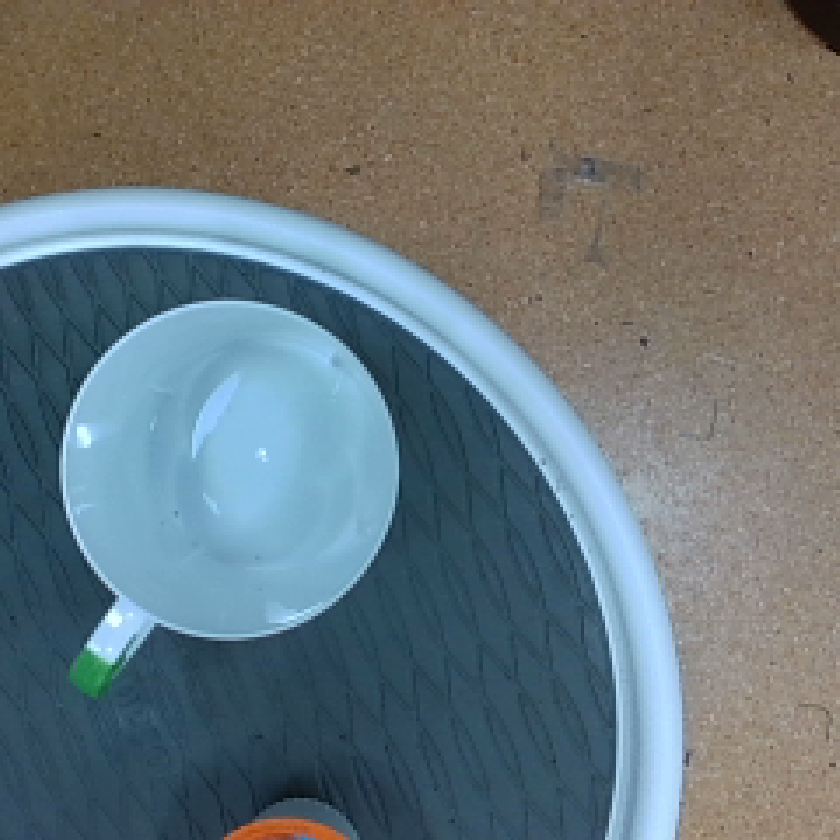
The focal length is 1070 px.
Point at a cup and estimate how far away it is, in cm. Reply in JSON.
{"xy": [232, 463], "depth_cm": 29.8}
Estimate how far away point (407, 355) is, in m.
0.303
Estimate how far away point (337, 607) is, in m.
0.307
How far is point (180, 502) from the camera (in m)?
0.297
